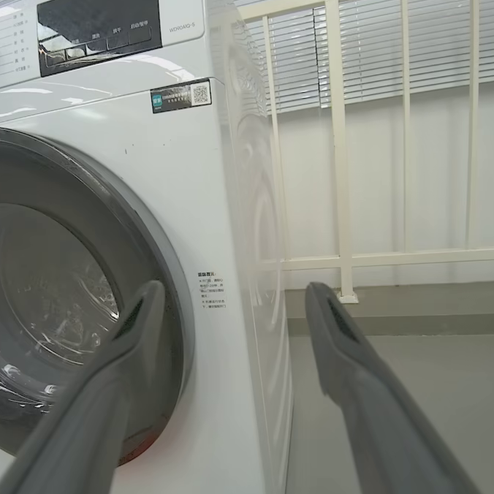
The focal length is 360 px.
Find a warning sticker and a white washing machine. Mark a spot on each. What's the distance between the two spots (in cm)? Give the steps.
Warning sticker: at (180, 96), depth ~ 36.9 cm
White washing machine: at (52, 131), depth ~ 41.5 cm
Offset in the image plane ~ 15.3 cm
Depth offset = 41.5 - 36.9 = 4.6 cm
Straight-line distance = sqrt(offset in the image plane**2 + depth offset**2) = sqrt(15.3**2 + 4.6**2) = 16.0 cm
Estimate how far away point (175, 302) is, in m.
0.39
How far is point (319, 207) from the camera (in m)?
1.39
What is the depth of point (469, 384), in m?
0.89
